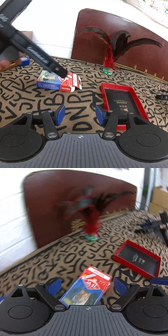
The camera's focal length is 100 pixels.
Pixel (153, 105) has a depth from the camera of 0.25m.
The brown board @ (141, 55) has a depth from the camera of 0.40m.
Comparing how far pixel (92, 37) and pixel (114, 48) are from the camera, the farther is pixel (92, 37).
Of pixel (130, 60) and pixel (47, 92), the one nearer the lens is pixel (47, 92).
The distance from pixel (130, 60) to the brown board @ (141, 55) is 0.07m.
How much farther pixel (76, 15) is than the red tray @ (120, 102) from the camera: 0.12m.
The depth of pixel (146, 27) is 0.34m.
